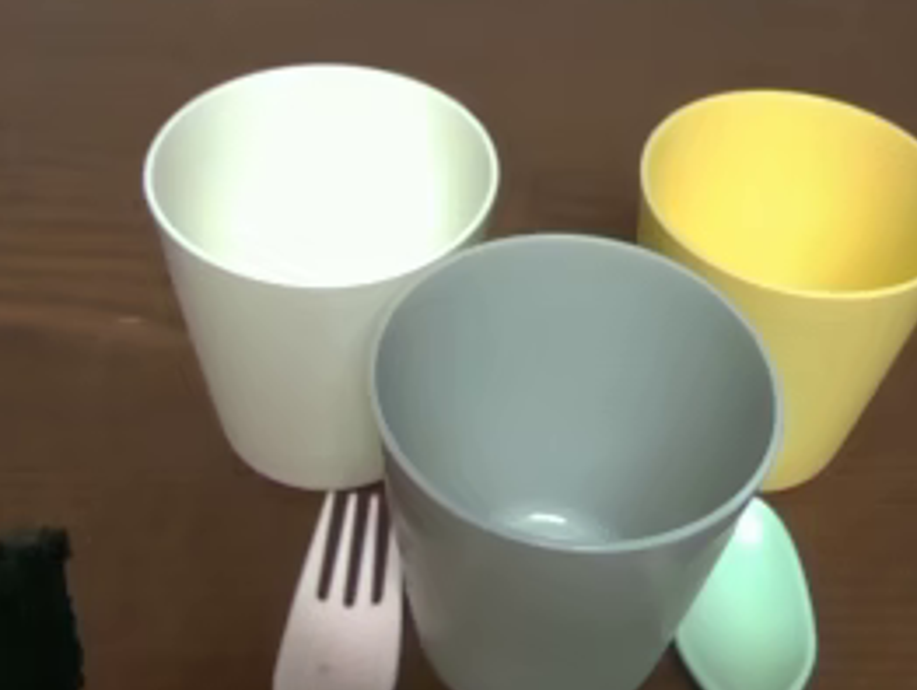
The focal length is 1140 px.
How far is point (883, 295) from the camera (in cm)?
24.1
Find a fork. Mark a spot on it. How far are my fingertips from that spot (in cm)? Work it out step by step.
Where the fingertips would meet: pixel (594, 591), depth ≈ 9.5 cm
Fork: pixel (341, 628), depth ≈ 25.1 cm
Ahead = object depth - fingertip depth = 25.1 - 9.5 = 15.6 cm
Right of the fingertips ≈ -5.8 cm
Down from the fingertips ≈ 6.4 cm
Total distance = sqrt(ahead^2 + right^2 + down^2) = sqrt(15.6^2 + (-5.8)^2 + 6.4^2) = 17.8 cm
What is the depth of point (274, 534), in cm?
27.1
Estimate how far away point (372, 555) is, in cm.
26.7
